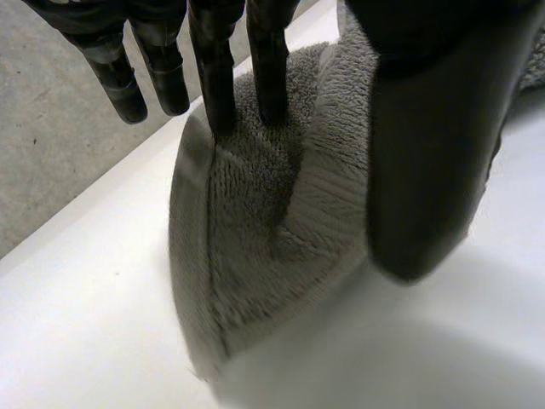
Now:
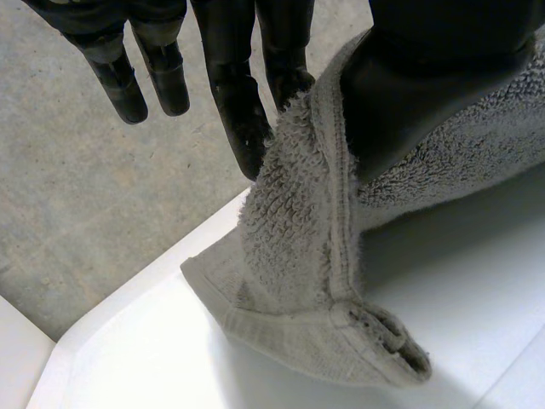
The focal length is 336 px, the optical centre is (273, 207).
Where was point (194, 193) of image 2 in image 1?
[48, 174]
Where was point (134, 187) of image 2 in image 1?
out of view
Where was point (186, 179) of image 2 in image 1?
[34, 157]
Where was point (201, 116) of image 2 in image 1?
[43, 79]
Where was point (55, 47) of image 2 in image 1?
out of view
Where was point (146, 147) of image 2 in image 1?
out of view
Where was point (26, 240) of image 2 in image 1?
out of view
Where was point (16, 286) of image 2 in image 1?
out of view
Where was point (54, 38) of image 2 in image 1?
out of view
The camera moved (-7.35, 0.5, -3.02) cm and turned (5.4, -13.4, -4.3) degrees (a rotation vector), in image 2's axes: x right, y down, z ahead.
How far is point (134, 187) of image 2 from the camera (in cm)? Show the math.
Match in image 1: out of view, so can't triangulate
Depth by eye: about 58.0 cm
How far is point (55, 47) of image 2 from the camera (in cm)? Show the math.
Match in image 1: out of view, so can't triangulate
Depth by eye: about 51.3 cm
